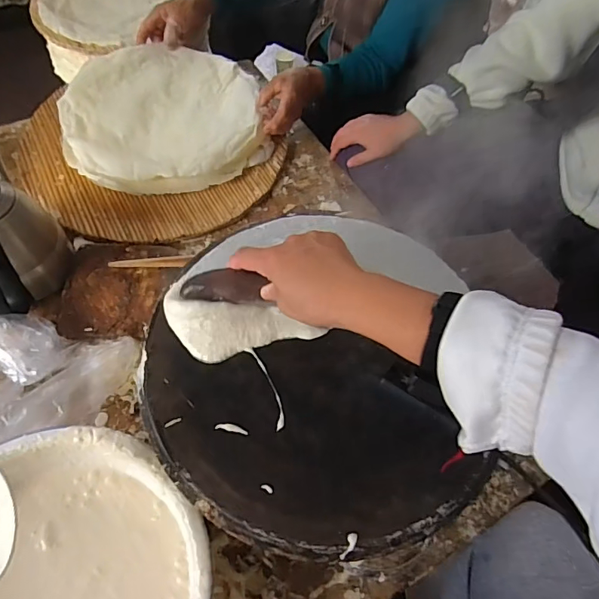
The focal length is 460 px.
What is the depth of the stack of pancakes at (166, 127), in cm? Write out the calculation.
Edges: (61, 144), (273, 145)
Real size ≈ 37.3 cm
Size in pixels = sqrt((273 - 61)^2 + (145 - 144)^2) = 212 px
Distance from the camera = focal length * real size / size in pixels = 460 * 37.3 / 212 = 80.9 cm
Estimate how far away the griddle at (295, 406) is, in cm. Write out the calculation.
Edges: (158, 455), (496, 455)
Real size ≈ 34.8 cm
Size in pixels = 496 - 158 = 338 px
Distance from the camera = focal length * real size / size in pixels = 460 * 34.8 / 338 = 47.4 cm
